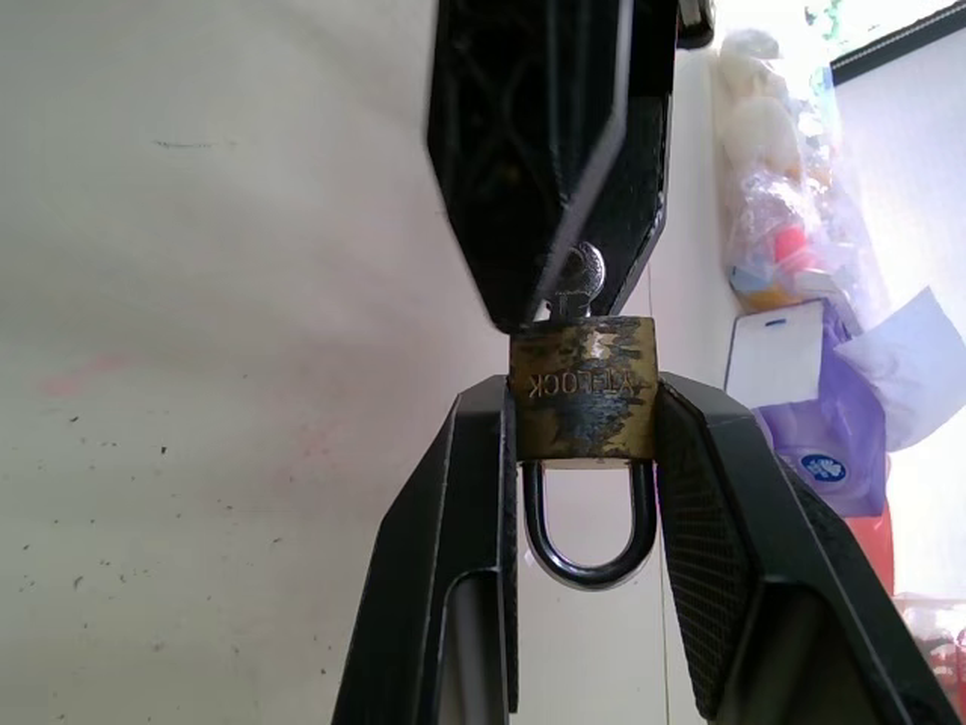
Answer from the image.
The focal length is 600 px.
Prompt: Exceeds 0.038 metres in width: the brass padlock located at column 581, row 373? Answer yes or no.
Response: No.

Prompt: camera to the brass padlock located at column 581, row 373 distance pls
(in m)
Response: Roughly 0.090 metres.

